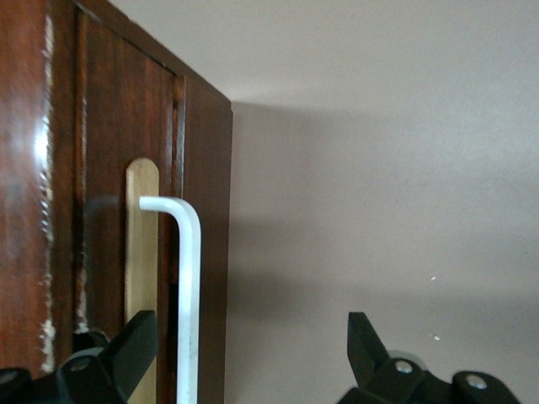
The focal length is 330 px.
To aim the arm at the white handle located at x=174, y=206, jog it 4 centimetres to the left and 6 centimetres up.
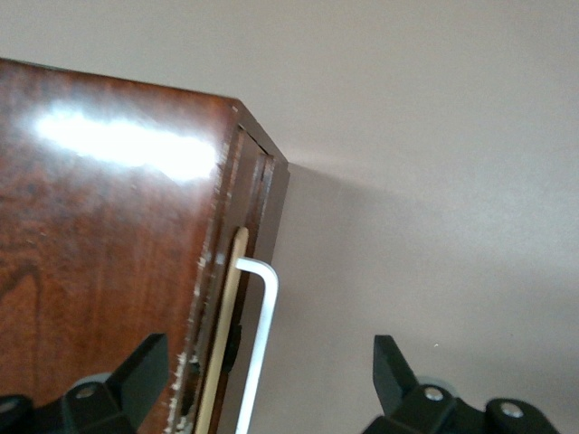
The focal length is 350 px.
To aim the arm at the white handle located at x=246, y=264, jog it 2 centimetres to the left and 3 centimetres up.
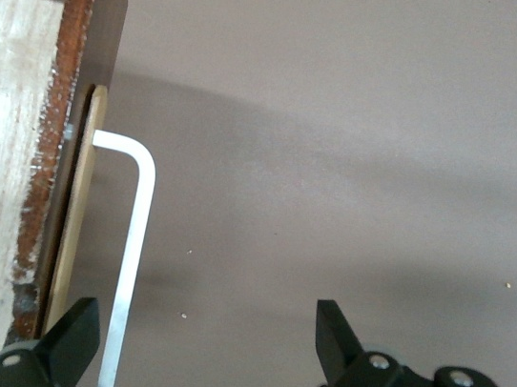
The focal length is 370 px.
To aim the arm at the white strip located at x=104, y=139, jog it 4 centimetres to the left and 8 centimetres up.
